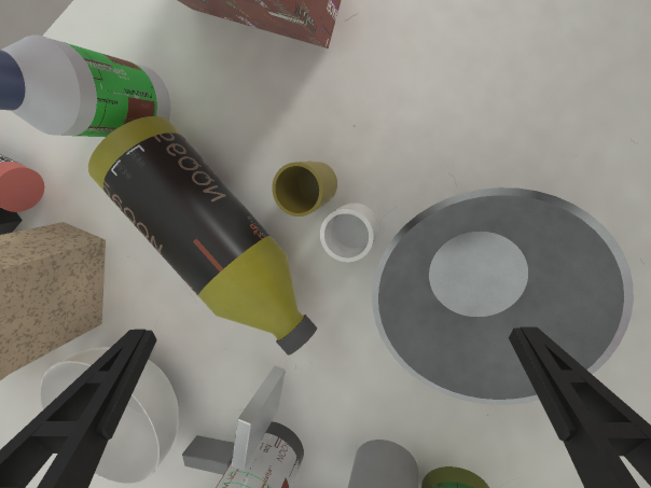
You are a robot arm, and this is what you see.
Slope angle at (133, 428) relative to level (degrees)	45 deg
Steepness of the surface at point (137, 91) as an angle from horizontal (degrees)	90 deg
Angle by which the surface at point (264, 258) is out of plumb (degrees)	23 deg
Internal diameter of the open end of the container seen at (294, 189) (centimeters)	3.0 centimeters
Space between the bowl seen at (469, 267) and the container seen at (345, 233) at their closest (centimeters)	1.7 centimeters
